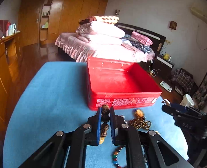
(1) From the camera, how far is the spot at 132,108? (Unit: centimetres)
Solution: Approximately 27.2 centimetres
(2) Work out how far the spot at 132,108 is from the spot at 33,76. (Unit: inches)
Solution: Approximately 58.5 inches
